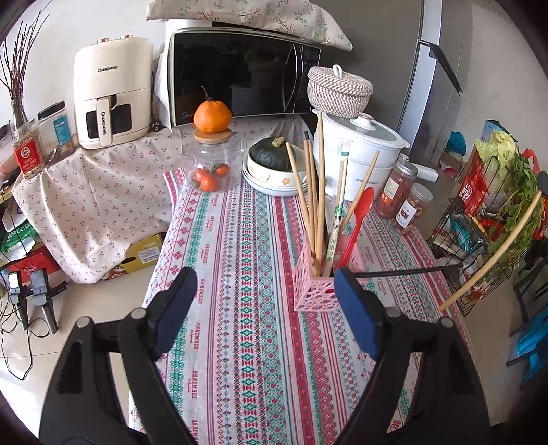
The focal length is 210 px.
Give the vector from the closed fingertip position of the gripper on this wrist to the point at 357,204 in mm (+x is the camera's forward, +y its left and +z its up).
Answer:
(119, -118, 48)

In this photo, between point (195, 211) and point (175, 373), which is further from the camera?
point (195, 211)

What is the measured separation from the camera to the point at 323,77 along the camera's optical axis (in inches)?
14.98

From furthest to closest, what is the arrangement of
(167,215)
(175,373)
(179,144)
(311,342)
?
(167,215) > (179,144) > (311,342) > (175,373)

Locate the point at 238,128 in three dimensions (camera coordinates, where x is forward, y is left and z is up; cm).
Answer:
(58.9, 7.9, 26.0)

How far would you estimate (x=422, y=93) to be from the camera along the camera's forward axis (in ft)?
1.38

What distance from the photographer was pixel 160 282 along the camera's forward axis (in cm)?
28.5

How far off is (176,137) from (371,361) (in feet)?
2.10

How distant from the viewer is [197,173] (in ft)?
1.45

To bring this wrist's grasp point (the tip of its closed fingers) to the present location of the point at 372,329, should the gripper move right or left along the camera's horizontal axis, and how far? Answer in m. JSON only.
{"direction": "right", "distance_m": 0.042}

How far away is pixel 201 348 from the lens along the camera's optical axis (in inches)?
8.85

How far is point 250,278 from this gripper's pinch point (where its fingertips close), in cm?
19.7

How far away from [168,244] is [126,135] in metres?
0.33

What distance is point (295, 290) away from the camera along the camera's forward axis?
0.976 feet

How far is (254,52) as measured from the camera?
420 mm

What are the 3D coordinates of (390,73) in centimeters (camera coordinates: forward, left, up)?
(47.9, -41.1, 46.2)

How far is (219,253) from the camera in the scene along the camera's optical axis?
0.34 metres

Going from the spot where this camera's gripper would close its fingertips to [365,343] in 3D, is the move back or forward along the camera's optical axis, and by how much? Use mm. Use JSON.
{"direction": "back", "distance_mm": 63}

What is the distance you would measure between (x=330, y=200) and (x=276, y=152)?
178 millimetres

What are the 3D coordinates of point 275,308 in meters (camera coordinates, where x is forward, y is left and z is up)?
(0.284, -0.016, -0.135)

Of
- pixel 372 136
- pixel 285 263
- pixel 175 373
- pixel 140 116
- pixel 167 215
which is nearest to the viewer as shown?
pixel 175 373

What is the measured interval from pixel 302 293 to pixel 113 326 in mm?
228

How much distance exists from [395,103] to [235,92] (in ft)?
1.66

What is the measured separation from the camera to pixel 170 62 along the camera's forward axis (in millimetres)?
338

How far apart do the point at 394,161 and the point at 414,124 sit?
0.822 feet

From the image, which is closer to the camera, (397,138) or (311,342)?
(311,342)

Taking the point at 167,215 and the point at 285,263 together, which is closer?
the point at 285,263
